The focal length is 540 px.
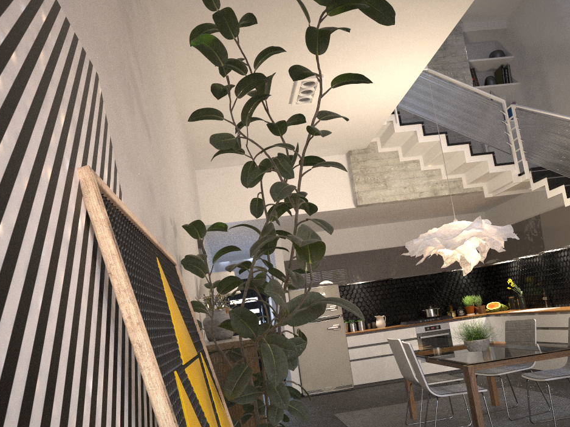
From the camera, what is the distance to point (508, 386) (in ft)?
23.0

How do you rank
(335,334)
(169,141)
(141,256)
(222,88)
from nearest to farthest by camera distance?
(141,256), (222,88), (169,141), (335,334)

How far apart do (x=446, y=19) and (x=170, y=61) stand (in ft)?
7.75

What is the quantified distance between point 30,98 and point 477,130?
7029 mm

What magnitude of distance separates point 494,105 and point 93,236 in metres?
7.14

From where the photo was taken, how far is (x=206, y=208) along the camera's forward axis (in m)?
7.71

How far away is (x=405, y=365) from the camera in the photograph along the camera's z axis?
528cm

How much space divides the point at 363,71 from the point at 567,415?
151 inches

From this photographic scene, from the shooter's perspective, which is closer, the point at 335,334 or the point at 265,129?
the point at 265,129

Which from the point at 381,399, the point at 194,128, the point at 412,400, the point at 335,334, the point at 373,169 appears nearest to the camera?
the point at 412,400

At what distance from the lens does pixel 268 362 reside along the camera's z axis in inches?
80.1

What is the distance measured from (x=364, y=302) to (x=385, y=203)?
94.4 inches

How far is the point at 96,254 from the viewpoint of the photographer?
3.32ft

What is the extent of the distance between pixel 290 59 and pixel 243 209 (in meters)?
3.19

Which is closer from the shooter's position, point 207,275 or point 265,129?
point 207,275

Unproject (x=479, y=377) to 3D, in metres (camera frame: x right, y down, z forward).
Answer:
(2.94, 2.48, 8.03)

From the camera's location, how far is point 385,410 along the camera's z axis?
6410 millimetres

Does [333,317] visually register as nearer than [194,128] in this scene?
No

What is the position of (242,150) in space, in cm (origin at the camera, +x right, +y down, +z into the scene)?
(-23, -35, 301)

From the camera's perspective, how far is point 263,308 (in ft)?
40.0

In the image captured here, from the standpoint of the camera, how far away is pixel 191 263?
3.54 metres

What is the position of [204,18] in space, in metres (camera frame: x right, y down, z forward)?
(-0.60, -1.45, 4.10)

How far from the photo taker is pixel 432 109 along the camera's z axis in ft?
23.5
